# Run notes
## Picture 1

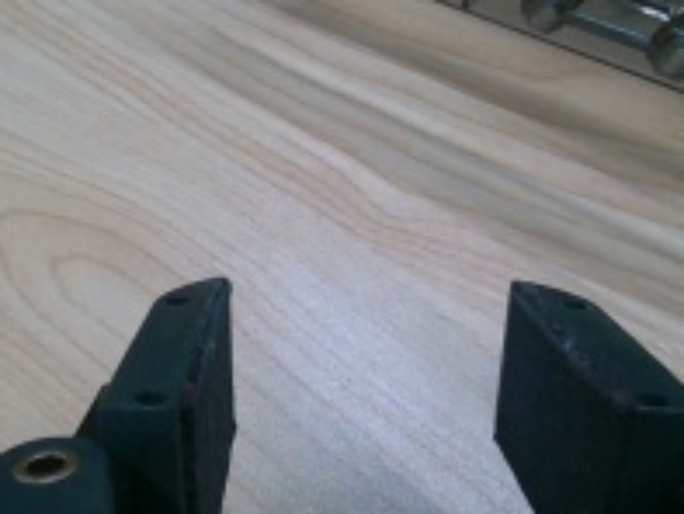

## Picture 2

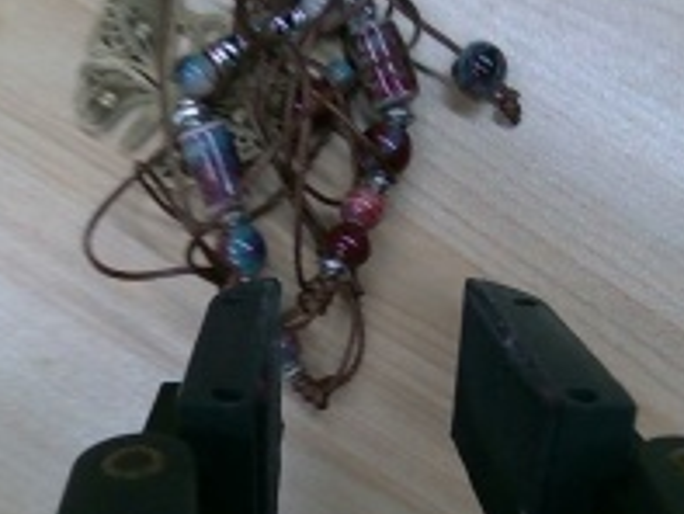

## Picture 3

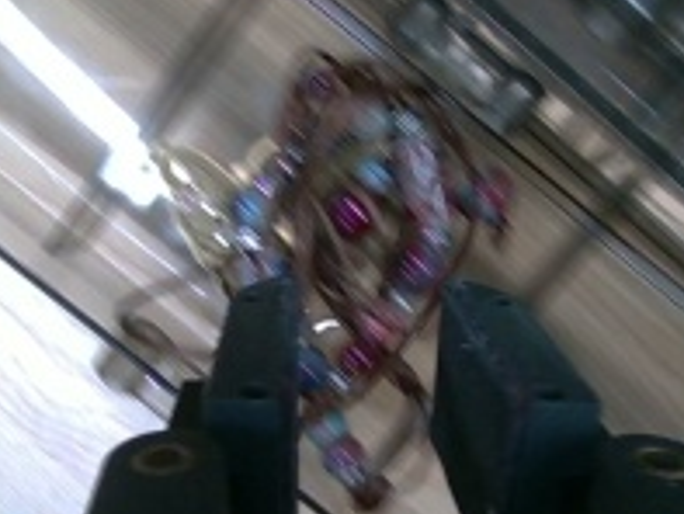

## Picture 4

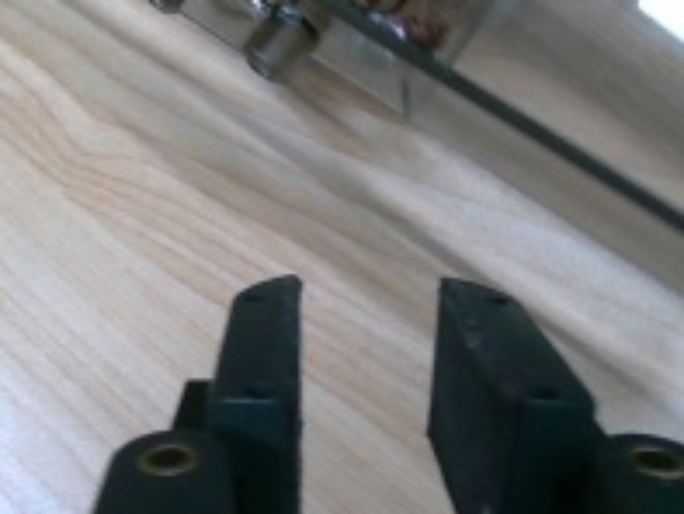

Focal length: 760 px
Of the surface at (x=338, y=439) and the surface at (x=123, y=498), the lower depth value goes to the surface at (x=123, y=498).
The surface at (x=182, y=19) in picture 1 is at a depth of 9 inches.
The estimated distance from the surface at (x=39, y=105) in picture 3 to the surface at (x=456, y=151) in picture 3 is 4 inches.
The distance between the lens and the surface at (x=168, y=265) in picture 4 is 6 inches.
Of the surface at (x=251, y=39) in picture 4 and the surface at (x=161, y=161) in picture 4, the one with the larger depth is the surface at (x=161, y=161) in picture 4.
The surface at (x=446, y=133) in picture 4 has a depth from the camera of 7 inches.
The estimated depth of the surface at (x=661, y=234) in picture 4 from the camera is 6 inches.
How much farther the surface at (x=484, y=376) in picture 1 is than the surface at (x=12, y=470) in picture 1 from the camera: 3 inches.
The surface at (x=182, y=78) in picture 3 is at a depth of 7 inches.
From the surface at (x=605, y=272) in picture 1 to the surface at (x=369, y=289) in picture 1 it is 2 inches.
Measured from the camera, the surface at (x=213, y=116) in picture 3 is 7 inches away.
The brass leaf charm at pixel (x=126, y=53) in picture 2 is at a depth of 6 inches.
